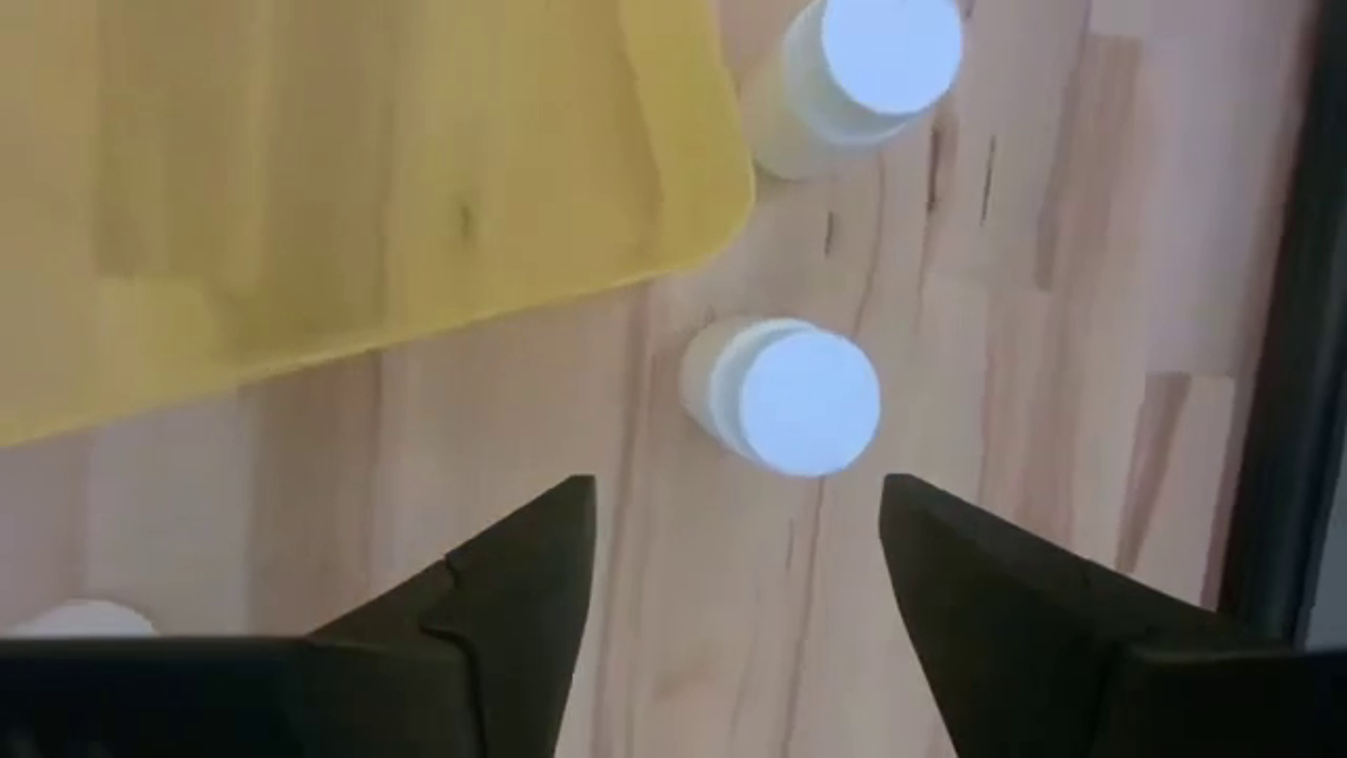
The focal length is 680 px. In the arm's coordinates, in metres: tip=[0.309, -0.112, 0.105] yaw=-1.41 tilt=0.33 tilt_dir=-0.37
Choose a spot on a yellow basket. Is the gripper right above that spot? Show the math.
Yellow basket: at (320, 177)
Going straight down, the gripper lands at: (650, 410)
Gap right in the picture ≈ -0.099 m
Gap up in the picture ≈ 0.072 m
Picture right, in the arm's axes = (cos(yaw), sin(yaw)) = (cos(-1.41), sin(-1.41)) = (0.160, -0.987)
Picture up, in the arm's axes = (-sin(yaw), cos(yaw)) = (0.987, 0.160)
Move = gap right · picture right + gap up · picture up = -0.099 · (0.160, -0.987) + 0.072 · (0.987, 0.160) = (0.055, 0.109) m
New position = tip + move = (0.309, -0.112) + (0.055, 0.109) = (0.364, -0.003) m
Length of the move = √(0.055² + 0.109²) = 0.122 m
Lined up (within 0.02 m)? 0.122 ≥ 0.02, so no
